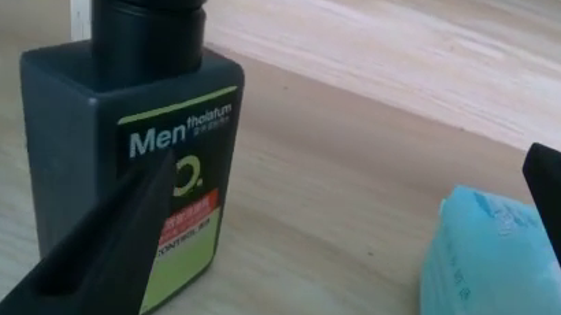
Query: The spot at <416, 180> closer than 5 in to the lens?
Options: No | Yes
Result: No
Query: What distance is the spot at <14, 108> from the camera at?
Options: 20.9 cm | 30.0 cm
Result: 30.0 cm
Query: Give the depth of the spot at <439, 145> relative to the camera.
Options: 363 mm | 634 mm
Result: 363 mm
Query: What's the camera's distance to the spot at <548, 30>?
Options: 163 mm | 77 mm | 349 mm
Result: 349 mm
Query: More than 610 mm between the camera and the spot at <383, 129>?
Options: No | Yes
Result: No
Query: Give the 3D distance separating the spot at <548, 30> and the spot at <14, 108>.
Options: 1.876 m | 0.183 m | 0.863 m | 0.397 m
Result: 0.397 m
